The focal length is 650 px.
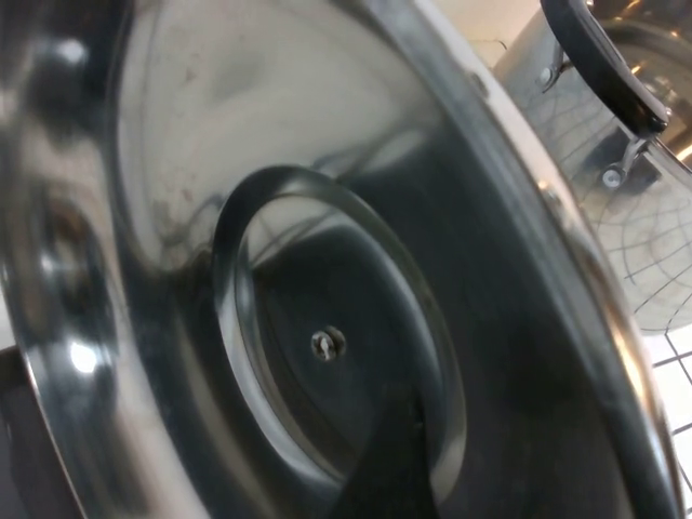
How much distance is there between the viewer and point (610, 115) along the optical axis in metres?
0.275

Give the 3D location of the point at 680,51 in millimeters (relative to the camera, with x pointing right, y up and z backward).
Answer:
(227, 146, -441)

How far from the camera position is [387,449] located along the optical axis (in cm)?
8.7

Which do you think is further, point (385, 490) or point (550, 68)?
point (550, 68)

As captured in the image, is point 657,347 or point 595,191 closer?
point 595,191

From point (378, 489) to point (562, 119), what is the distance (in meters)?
0.258

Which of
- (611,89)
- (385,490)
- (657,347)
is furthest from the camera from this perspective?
(657,347)

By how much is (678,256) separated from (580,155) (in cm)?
7.5

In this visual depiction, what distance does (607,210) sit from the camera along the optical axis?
0.309 meters

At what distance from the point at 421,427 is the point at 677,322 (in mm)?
365

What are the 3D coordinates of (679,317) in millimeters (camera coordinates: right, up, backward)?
(202, -29, -394)

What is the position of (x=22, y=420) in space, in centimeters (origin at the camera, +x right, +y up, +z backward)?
(-13.8, -6.6, -28.5)

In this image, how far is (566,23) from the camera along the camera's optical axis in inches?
9.98

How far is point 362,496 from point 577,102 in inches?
9.93

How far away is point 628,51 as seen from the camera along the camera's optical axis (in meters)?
0.453

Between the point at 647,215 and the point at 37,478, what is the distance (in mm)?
289

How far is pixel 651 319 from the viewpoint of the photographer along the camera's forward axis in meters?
0.397

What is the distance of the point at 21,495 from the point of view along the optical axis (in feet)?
0.888

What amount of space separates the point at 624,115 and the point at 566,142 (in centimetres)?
4.9

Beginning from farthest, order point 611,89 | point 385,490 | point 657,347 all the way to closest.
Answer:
point 657,347
point 611,89
point 385,490

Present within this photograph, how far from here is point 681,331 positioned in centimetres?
45.1

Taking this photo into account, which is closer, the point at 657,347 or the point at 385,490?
the point at 385,490

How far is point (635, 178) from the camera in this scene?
28.9 centimetres
